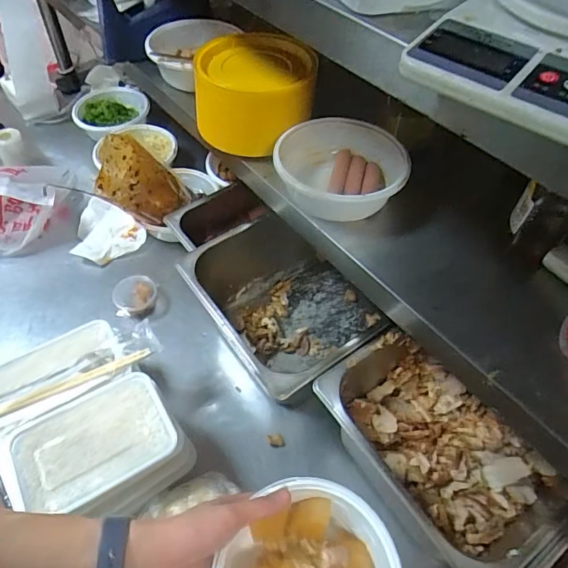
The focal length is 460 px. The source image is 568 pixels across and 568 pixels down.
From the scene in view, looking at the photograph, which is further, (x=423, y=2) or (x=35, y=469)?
(x=35, y=469)

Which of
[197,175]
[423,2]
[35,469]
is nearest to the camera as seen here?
[423,2]

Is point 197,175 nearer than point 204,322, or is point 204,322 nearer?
point 204,322

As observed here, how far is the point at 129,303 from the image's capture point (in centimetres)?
77.3

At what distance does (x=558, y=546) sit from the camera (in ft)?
1.446

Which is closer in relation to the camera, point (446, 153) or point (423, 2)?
point (423, 2)

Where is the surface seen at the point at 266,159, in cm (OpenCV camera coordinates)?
(-2.5, -17.8, 65.3)

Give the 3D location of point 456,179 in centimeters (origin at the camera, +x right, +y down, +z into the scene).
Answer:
(22.2, -13.5, 58.8)

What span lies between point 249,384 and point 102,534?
1.145ft

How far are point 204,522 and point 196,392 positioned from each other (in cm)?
32.0

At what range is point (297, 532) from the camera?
45.5 centimetres

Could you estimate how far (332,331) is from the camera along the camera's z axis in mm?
761

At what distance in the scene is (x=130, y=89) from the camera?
1128mm

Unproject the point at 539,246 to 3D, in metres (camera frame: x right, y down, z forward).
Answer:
(0.298, -0.044, 0.534)

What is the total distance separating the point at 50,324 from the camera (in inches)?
29.70

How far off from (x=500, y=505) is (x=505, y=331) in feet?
0.700

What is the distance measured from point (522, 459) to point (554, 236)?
0.902 ft

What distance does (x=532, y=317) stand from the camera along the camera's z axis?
520 mm

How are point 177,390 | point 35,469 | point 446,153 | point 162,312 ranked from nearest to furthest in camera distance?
point 35,469, point 446,153, point 177,390, point 162,312

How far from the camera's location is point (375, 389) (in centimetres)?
64.9

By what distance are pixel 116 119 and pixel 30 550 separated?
0.989m

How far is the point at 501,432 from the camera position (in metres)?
0.578

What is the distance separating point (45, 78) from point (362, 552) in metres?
1.161
